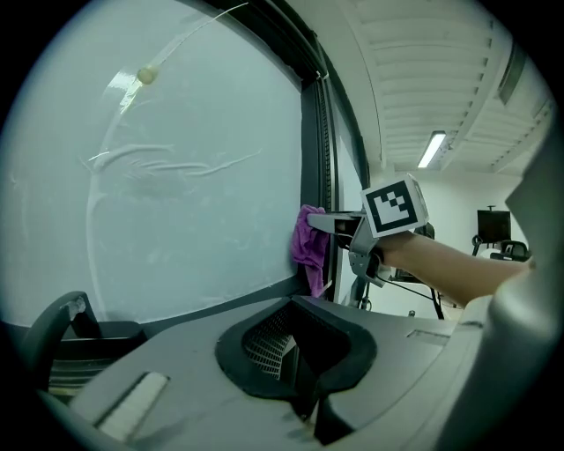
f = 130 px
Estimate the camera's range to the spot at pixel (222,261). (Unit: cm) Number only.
18.8
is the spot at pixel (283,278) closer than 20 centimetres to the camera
No.
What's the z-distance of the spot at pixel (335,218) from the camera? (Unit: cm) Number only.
20.3
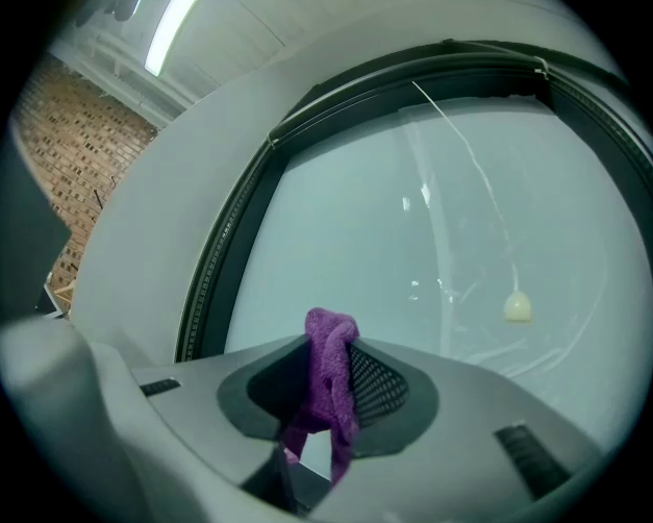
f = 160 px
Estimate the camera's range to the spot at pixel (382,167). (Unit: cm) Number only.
24.9
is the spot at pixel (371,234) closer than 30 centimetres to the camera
Yes.
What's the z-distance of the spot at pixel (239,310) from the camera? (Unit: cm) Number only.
32.1
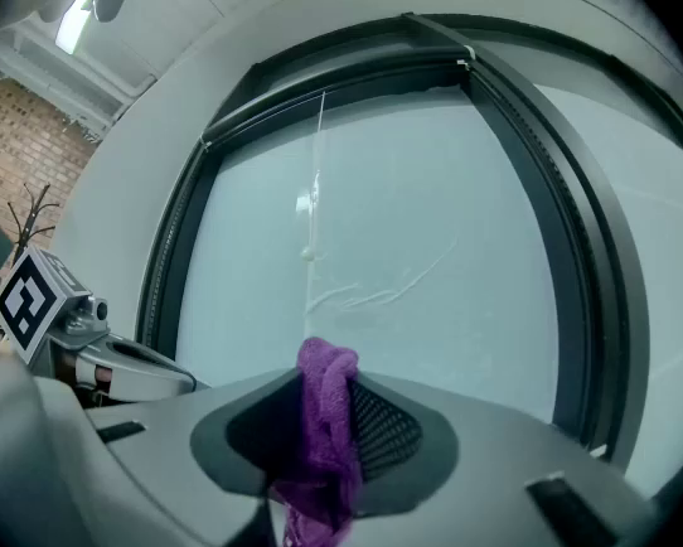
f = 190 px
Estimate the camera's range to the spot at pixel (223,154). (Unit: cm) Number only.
53.6
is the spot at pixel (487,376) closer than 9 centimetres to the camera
No.
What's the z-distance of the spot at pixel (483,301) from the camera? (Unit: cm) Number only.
23.8
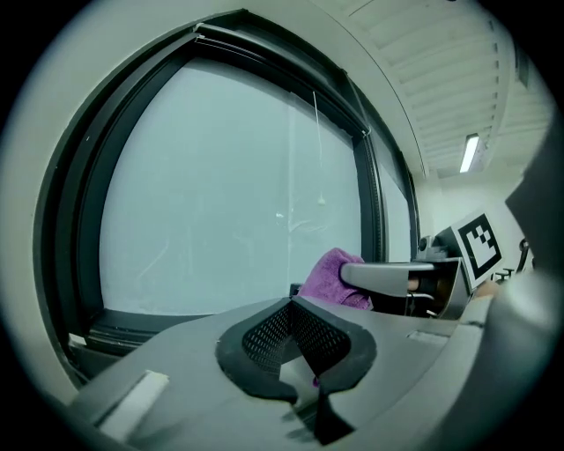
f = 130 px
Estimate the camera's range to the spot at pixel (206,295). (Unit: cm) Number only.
21.6
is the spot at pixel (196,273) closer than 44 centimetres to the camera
Yes.
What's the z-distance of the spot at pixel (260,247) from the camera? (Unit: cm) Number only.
28.7
